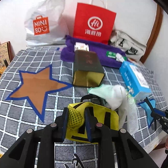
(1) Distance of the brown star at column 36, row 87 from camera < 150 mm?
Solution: Nope.
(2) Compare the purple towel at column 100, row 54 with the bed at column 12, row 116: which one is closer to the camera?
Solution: The bed.
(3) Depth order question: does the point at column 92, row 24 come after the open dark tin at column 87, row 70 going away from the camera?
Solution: Yep.
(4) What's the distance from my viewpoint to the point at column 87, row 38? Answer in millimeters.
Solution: 425 mm.
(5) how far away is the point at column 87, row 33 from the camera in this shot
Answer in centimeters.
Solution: 40.0 cm.
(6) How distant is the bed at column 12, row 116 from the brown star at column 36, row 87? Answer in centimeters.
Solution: 10.4 cm.
